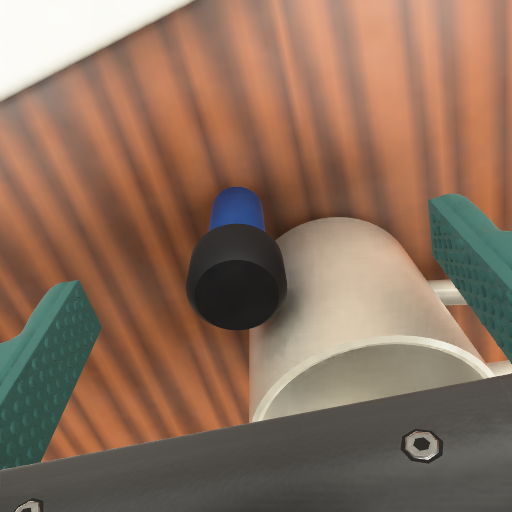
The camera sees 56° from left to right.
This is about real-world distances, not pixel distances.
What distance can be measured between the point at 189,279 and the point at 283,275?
0.096 feet

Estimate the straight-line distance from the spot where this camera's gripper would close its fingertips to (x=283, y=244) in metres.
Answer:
0.05

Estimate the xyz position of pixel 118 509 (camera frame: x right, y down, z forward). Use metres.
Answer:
(-0.017, 0.031, 0.059)

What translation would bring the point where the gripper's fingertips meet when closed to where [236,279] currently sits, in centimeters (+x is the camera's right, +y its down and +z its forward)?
(-0.5, 0.4, -0.9)

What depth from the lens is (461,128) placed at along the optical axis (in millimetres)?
192

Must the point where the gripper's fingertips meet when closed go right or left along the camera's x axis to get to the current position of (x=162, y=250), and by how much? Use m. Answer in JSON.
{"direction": "left", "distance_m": 0.041}

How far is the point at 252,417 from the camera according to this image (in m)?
0.14

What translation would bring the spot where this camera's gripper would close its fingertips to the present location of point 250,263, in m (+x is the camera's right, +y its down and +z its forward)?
(-0.001, -0.001, -0.011)

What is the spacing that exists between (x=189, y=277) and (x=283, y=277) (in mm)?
29

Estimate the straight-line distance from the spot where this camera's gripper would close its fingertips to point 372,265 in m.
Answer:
0.04

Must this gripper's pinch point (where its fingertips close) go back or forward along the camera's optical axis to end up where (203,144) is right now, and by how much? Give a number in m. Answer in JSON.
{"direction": "forward", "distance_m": 0.039}

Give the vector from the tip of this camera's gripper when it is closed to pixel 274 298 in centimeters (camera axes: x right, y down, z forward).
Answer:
(0.6, 1.0, -0.4)

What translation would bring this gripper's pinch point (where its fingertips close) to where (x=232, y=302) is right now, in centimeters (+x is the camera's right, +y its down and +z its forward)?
(-0.7, 1.1, -0.5)

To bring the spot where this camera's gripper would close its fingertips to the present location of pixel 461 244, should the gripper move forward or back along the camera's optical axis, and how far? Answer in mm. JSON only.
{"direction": "back", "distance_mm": 33}

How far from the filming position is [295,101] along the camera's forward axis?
7.29 inches

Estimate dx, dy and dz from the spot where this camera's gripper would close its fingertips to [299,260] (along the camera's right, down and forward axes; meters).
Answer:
(0.017, -0.002, 0.028)

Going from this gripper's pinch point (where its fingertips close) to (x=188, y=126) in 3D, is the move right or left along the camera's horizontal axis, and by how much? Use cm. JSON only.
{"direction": "left", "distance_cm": 2.6}

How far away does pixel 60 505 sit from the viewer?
0.06m

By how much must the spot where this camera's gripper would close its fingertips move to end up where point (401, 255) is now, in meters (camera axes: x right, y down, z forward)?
(0.057, -0.004, 0.033)

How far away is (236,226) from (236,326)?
3.2 centimetres
